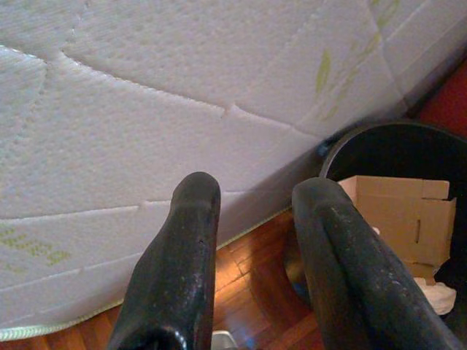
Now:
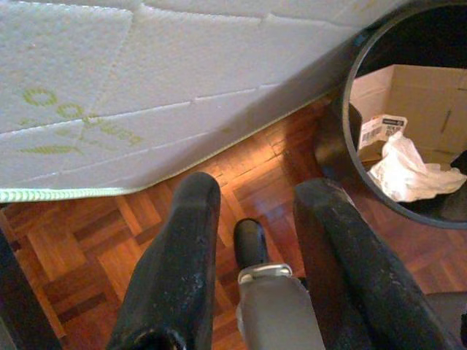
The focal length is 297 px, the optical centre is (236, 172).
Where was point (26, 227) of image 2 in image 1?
out of view
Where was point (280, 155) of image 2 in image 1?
[247, 274]
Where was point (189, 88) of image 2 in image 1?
[135, 188]
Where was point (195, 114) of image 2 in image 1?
[144, 223]
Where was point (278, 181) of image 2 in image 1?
[247, 306]
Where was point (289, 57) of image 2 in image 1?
[254, 161]
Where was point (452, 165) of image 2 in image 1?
[435, 279]
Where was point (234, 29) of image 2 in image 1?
[193, 116]
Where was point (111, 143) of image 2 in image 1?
[18, 261]
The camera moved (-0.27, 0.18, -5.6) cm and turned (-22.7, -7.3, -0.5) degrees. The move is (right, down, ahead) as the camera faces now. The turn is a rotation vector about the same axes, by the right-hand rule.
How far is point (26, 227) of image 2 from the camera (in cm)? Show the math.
Same point in image 1: out of view, so can't triangulate
Estimated depth ≈ 67.5 cm
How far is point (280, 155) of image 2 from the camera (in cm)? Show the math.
Same point in image 1: (247, 274)
Lens distortion: small
Corrected for the turn = (247, 274) rotated by (22.7, 7.3, 0.5) degrees = (284, 153)
Shift in x = 284 - 280 = 4 px, too small to triangulate
Estimated depth ≈ 64.9 cm
